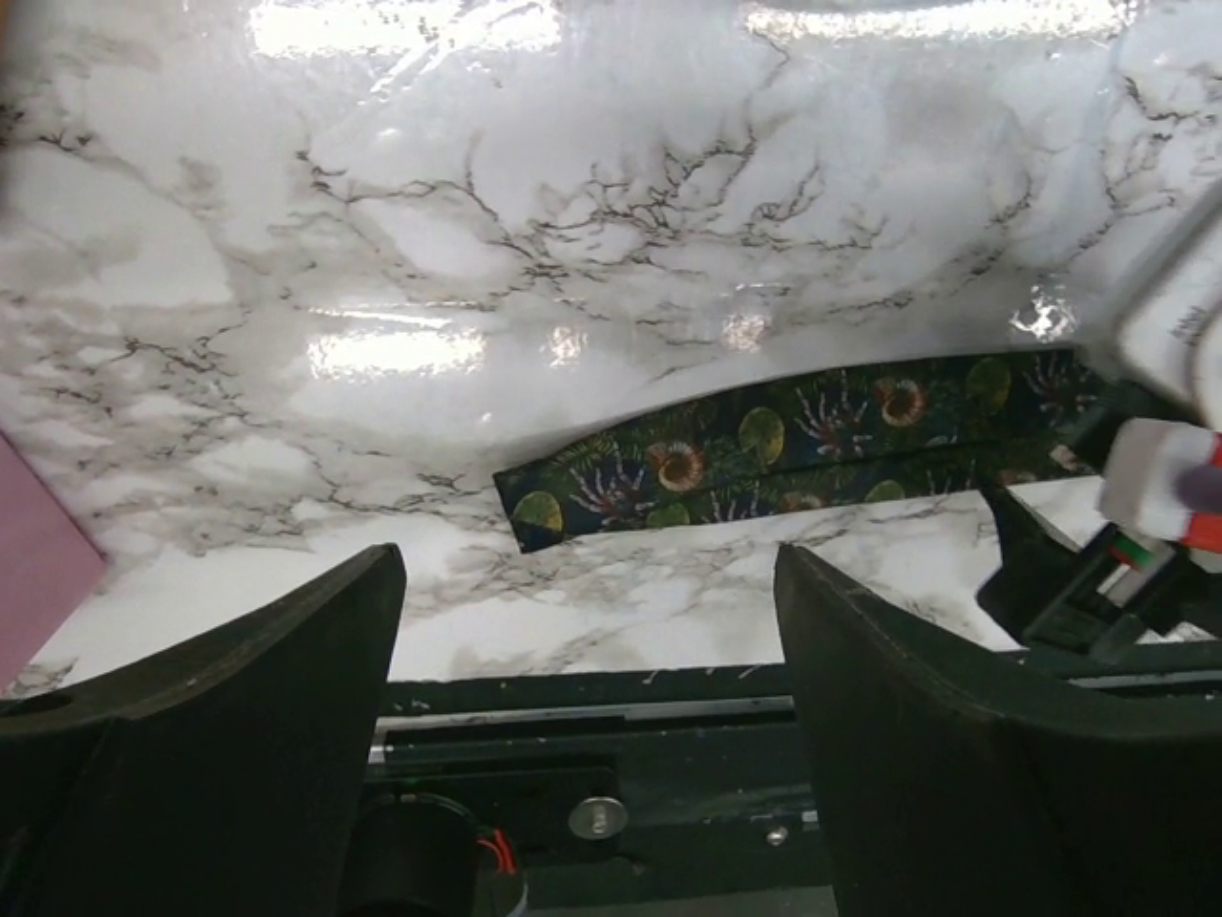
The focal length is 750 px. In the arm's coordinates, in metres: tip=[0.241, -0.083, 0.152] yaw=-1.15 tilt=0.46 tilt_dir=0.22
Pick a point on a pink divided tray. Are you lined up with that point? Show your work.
Pink divided tray: pixel (52, 568)
Spot straight below the gripper: (562, 362)
Gap right in the image ≈ -0.190 m
Gap up in the image ≈ -0.066 m
Image right, in the arm's axes = (cos(yaw), sin(yaw)) = (cos(-1.15), sin(-1.15)) = (0.408, -0.913)
Image up, in the arm's axes = (-sin(yaw), cos(yaw)) = (0.913, 0.408)
Move = gap right × image right + gap up × image up = -0.190 × (0.408, -0.913) + (-0.066) × (0.913, 0.408) = (-0.138, 0.147) m
New position = tip + move = (0.241, -0.083) + (-0.138, 0.147) = (0.103, 0.064) m
Length of the move = √((-0.138)² + 0.147²) = 0.202 m
Lined up (within 0.02 m)? 0.202 ≥ 0.02, so no
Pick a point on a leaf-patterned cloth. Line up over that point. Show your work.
Leaf-patterned cloth: pixel (919, 428)
Spot straight below the gripper: (562, 362)
Gap right in the image ≈ 0.138 m
Gap up in the image ≈ -0.028 m
Image right, in the arm's axes = (cos(yaw), sin(yaw)) = (cos(-1.15), sin(-1.15)) = (0.408, -0.913)
Image up, in the arm's axes = (-sin(yaw), cos(yaw)) = (0.913, 0.408)
Move = gap right × image right + gap up × image up = 0.138 × (0.408, -0.913) + (-0.028) × (0.913, 0.408) = (0.031, -0.137) m
New position = tip + move = (0.241, -0.083) + (0.031, -0.137) = (0.272, -0.220) m
Length of the move = √(0.031² + (-0.137)²) = 0.140 m
Lined up before moving (within 0.02 m)? 0.140 ≥ 0.02, so no
